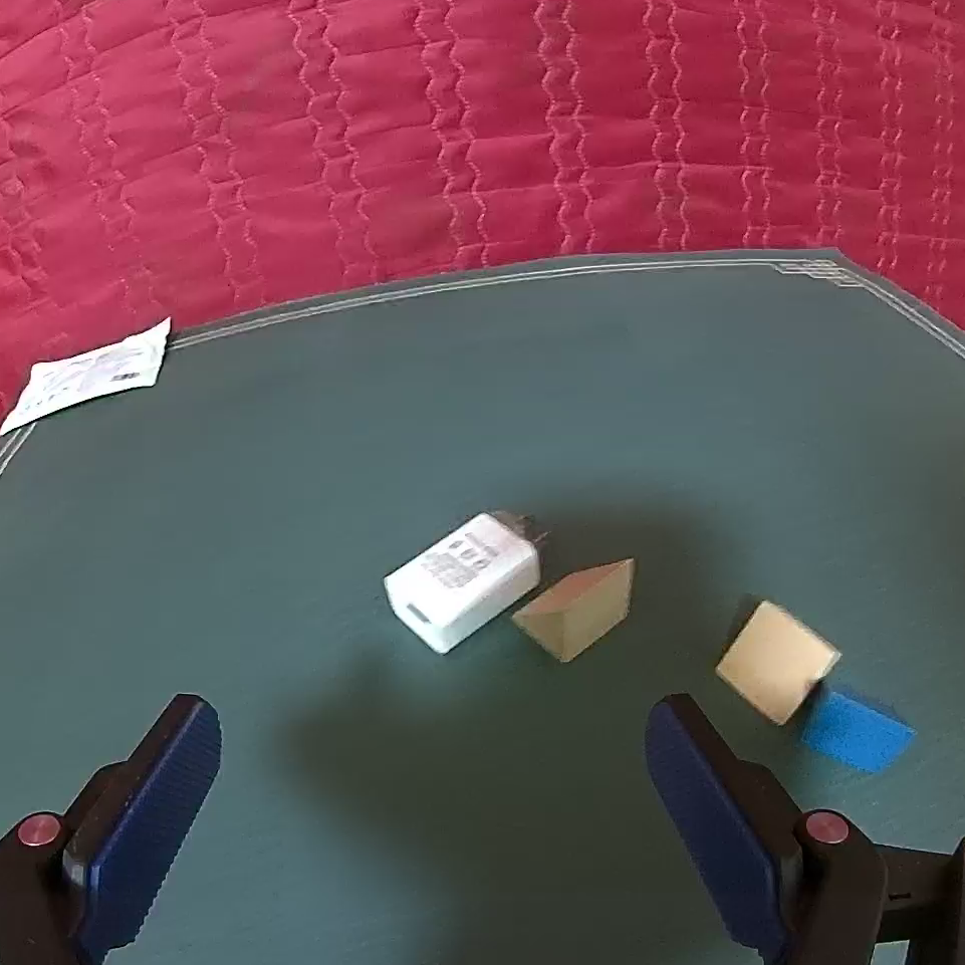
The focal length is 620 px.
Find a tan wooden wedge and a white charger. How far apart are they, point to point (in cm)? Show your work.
Tan wooden wedge: pixel (579, 607), depth ≈ 18.0 cm
White charger: pixel (459, 580), depth ≈ 19.5 cm
Gap across the image ≈ 3.6 cm
Depth gap = 19.5 - 18.0 = 1.5 cm
Distance = √(gap across the image² + depth gap²) = √(3.6² + 1.5²) = 3.9 cm
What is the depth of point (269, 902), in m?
0.142
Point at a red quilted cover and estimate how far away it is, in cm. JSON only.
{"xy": [384, 73], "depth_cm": 40.3}
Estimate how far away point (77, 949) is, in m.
0.049
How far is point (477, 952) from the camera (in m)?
0.127
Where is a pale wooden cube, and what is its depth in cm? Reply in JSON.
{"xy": [779, 660], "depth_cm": 16.5}
